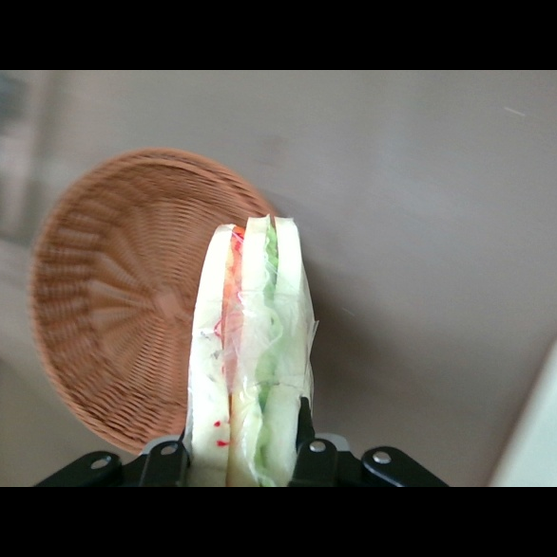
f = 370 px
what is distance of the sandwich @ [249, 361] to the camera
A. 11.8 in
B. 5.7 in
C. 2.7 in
B.
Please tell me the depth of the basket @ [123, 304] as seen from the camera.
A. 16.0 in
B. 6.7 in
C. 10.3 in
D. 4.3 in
A.
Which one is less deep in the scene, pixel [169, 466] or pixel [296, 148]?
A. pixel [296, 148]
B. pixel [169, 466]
B.
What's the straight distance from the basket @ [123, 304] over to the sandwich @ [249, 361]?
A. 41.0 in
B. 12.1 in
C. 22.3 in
B.
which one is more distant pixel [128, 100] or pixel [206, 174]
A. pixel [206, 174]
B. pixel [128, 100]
B.
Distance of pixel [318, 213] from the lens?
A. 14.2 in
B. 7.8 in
A.
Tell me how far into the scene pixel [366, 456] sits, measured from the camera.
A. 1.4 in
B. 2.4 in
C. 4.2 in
C.
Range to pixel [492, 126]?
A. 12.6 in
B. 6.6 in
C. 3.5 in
A.
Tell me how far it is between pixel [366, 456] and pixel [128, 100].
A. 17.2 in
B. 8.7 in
A.
